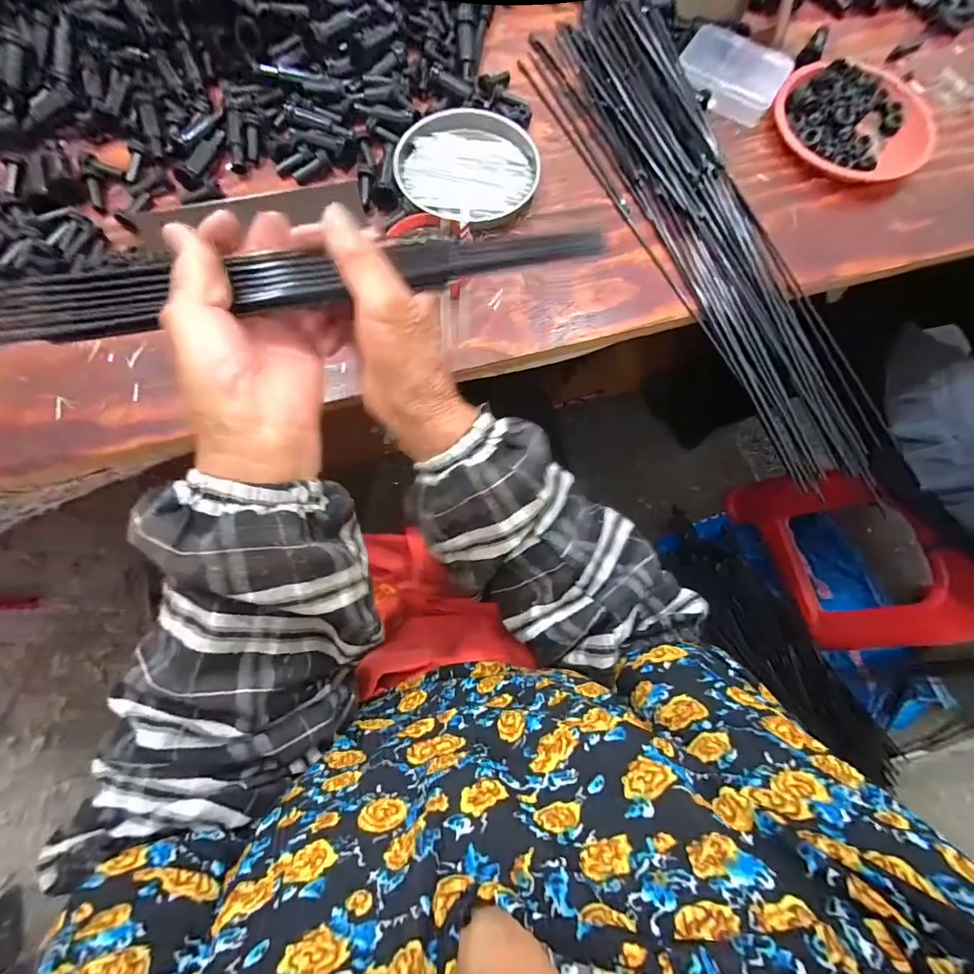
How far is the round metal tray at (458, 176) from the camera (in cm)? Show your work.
Opposite edges: (393, 168), (541, 169)
Real size ≈ 14.0 cm
Size in pixels = √((541 - 393)² + (169 - 168)²) = 148 px
Focal length ≈ 450 px
Depth = focal length × real size / size in pixels = 450 × 14.0 / 148 = 42.6 cm
